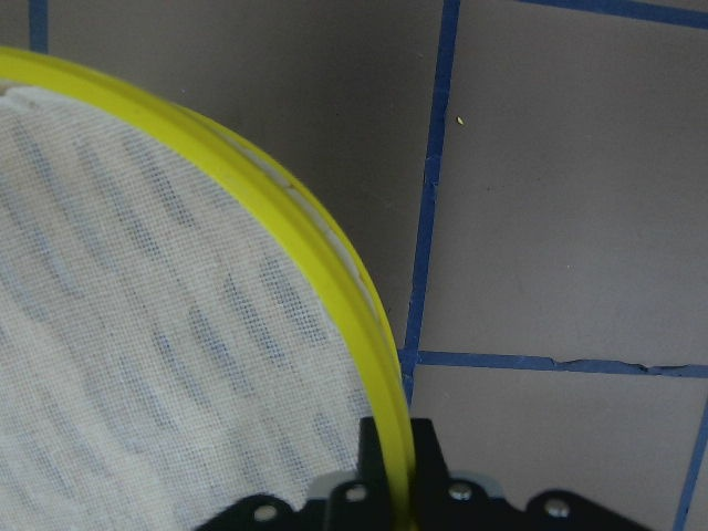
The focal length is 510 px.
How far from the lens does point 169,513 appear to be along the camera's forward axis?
17.0cm

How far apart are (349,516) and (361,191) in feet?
0.794

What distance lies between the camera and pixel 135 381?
0.530ft

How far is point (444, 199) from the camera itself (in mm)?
333

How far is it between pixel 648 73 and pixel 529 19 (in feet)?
0.284

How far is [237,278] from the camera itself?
0.151 metres

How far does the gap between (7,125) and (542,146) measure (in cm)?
29.1

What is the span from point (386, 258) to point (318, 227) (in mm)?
218

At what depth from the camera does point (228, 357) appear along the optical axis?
0.159 metres

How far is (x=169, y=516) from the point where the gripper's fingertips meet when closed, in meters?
0.079

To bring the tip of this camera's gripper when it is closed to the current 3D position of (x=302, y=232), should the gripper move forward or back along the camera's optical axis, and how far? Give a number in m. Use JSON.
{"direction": "back", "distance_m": 0.044}

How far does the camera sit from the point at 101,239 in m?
0.150

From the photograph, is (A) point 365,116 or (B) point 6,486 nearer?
(B) point 6,486

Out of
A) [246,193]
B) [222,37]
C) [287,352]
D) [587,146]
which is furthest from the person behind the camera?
[587,146]

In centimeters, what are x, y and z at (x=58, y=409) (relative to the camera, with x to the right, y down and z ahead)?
(-9.6, 4.6, 16.5)

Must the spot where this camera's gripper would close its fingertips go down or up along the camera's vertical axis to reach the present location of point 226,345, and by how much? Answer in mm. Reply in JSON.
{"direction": "up", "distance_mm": 33}

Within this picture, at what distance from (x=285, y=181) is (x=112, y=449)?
0.358 feet

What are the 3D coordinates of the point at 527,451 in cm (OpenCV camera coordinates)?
(12.6, 13.8, 38.0)

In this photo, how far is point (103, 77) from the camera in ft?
0.381

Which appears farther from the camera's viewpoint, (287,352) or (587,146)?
(587,146)

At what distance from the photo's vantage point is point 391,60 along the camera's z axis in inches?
12.24

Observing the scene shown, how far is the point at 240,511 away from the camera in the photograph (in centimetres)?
10.6

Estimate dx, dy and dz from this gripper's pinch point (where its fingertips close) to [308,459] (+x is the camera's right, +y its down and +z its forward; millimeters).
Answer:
(-27, 4, 2)

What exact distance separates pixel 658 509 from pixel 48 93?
479 mm

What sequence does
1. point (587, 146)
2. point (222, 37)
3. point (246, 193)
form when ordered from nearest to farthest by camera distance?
point (246, 193) → point (222, 37) → point (587, 146)

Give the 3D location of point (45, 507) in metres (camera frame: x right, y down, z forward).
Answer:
(-0.104, 0.081, 0.172)
